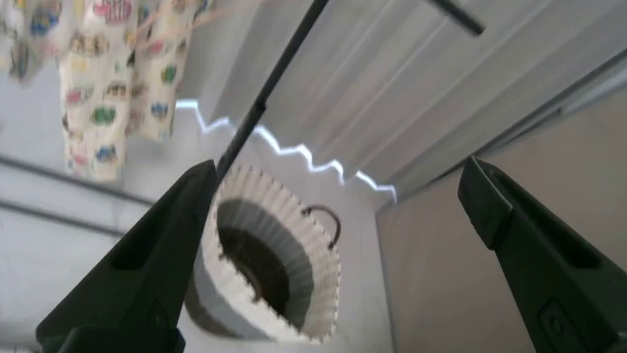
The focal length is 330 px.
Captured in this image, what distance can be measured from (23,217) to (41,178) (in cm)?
13.5

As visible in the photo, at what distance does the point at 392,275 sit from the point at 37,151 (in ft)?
4.868

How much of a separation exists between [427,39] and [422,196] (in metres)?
0.723

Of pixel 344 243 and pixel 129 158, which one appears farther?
pixel 344 243

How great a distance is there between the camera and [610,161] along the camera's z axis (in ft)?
3.438

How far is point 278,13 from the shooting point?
3.648 ft

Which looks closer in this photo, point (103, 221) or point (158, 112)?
point (158, 112)

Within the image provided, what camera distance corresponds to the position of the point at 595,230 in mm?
1021

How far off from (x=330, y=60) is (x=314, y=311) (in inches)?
35.00

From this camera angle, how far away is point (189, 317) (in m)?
1.061

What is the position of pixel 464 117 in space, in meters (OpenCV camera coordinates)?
(0.682, -0.270, 1.487)

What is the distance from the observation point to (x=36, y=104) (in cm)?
113.4

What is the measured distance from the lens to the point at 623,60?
3.747 ft

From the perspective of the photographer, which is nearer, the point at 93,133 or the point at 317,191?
the point at 93,133

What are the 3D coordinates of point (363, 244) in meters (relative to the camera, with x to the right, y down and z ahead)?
(0.249, 0.336, 1.661)

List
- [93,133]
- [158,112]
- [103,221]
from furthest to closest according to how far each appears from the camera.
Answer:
[103,221]
[158,112]
[93,133]

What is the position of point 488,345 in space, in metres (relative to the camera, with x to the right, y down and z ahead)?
(0.614, 0.593, 1.149)

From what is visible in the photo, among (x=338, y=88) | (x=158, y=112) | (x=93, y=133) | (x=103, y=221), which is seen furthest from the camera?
(x=338, y=88)

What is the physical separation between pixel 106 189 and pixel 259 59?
0.718 meters

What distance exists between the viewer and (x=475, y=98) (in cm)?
140.3

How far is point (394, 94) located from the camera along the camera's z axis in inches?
54.69

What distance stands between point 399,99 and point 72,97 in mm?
1178

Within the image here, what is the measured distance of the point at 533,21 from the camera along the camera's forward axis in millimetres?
1130
